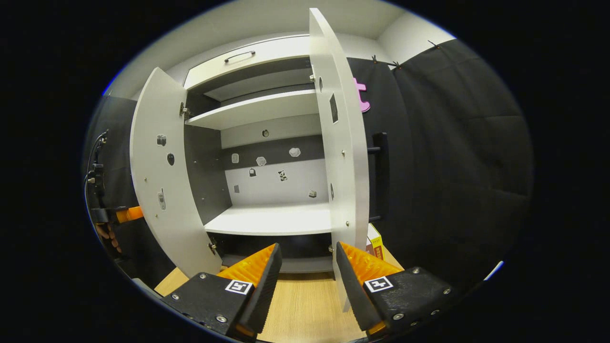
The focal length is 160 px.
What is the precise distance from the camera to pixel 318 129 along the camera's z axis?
619mm

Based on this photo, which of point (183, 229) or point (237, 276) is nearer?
point (237, 276)

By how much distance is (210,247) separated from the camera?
0.436 m

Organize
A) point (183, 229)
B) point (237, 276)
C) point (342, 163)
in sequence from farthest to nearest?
point (183, 229) → point (342, 163) → point (237, 276)

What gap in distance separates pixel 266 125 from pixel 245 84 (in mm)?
239

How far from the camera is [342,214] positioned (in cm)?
21.8

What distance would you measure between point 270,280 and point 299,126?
0.626 metres

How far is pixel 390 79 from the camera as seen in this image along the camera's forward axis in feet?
2.497

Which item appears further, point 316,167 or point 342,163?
point 316,167

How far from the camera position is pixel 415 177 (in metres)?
0.758

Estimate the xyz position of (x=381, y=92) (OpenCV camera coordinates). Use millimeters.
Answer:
(501, -623, 781)

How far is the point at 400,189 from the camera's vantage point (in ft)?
2.634

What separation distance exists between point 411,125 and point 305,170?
2.492ft

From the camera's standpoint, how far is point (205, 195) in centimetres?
51.3

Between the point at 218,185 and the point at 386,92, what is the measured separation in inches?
46.37

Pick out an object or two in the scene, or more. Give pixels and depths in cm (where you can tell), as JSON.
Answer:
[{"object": "metal handle", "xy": [240, 55]}, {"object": "shoe cabinet", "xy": [267, 218], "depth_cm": 53.3}]

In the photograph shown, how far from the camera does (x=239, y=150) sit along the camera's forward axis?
652 millimetres

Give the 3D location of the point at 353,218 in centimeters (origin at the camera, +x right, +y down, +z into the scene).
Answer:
(5.2, 5.3, 15.5)
